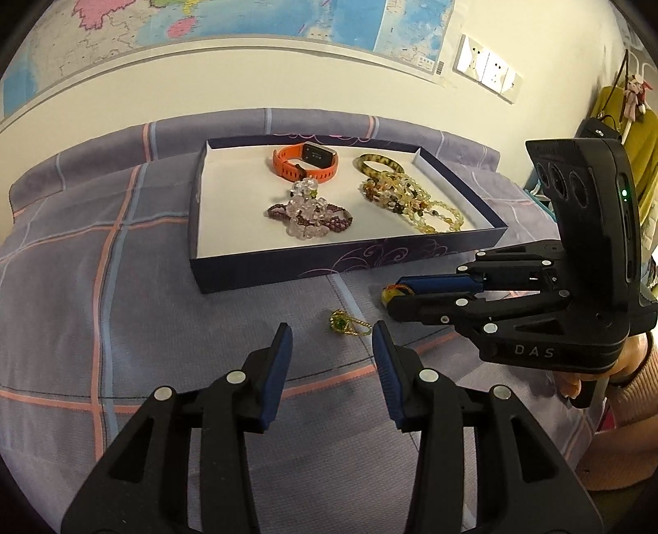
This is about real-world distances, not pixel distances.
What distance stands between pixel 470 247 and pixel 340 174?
160 mm

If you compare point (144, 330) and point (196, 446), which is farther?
point (144, 330)

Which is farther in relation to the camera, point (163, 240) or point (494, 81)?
point (494, 81)

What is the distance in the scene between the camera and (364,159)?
31.0 cm

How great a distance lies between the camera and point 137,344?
0.358ft

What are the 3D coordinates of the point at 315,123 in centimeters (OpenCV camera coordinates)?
(-2.3, -20.4, 32.5)

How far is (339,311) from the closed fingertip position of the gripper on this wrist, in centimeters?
2.5

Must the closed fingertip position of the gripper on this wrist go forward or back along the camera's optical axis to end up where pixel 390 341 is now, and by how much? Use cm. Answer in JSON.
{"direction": "back", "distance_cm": 3.1}

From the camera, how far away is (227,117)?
0.902 feet

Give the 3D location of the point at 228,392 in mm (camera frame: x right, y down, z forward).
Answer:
(-32, 40, 67)

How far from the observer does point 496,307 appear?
108 mm

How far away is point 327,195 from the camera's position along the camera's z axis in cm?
23.9

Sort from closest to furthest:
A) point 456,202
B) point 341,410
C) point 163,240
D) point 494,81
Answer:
point 341,410 < point 163,240 < point 456,202 < point 494,81

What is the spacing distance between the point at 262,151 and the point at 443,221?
0.218 metres

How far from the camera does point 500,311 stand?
0.345 ft

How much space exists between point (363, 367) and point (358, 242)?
0.075m

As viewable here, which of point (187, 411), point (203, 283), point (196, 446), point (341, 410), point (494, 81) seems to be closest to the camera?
point (187, 411)

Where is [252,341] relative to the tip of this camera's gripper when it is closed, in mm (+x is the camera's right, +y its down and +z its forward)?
(-43, 8, 1)

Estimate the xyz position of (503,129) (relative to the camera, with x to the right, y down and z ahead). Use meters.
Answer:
(0.453, -0.356, 0.479)

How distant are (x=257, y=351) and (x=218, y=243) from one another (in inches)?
4.08

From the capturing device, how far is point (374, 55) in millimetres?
284

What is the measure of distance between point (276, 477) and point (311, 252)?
12.6 cm

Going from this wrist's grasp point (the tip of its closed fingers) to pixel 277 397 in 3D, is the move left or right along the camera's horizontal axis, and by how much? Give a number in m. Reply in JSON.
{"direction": "left", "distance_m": 0.019}

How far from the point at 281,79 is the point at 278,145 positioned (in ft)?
0.388

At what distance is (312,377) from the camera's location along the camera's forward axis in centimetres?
12.5

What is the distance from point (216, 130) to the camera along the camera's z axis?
27.4 centimetres

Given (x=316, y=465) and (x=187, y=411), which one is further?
(x=316, y=465)
